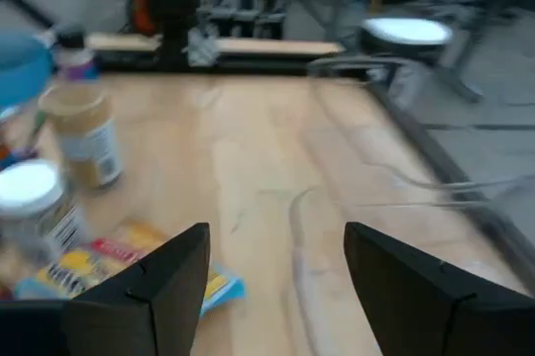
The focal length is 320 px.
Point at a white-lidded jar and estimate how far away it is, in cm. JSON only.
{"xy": [40, 214], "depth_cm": 22.7}
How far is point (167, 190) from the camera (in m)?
0.380
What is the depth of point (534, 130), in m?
2.221
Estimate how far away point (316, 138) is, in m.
0.480
